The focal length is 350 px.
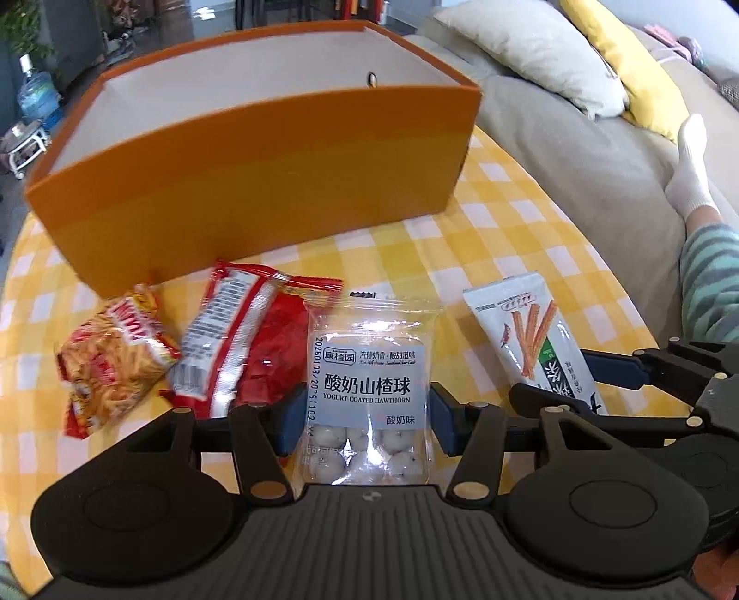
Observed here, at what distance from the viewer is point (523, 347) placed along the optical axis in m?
0.184

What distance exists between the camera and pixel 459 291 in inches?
9.27

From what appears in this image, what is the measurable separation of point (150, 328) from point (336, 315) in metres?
0.106

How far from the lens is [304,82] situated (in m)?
0.320

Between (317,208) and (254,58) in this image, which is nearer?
(317,208)

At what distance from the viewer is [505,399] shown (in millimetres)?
197

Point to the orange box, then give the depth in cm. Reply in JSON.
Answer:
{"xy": [259, 185], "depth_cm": 18.8}

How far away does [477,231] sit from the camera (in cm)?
26.8

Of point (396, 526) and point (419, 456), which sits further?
point (419, 456)

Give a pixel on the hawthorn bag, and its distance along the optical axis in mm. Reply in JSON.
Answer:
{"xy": [370, 369], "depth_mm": 144}

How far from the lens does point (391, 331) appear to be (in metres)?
0.152

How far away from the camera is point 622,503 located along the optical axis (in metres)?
0.045

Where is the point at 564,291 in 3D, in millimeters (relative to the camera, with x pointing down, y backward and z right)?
(-14, -244, 153)

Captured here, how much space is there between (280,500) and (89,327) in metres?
0.179

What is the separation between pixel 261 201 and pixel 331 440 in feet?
0.480

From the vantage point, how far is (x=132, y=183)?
0.479 ft

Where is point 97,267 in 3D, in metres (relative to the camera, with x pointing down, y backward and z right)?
(-0.028, -0.177, -0.184)

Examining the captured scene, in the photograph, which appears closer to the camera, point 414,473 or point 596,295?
point 414,473

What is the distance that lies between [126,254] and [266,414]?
0.164 metres
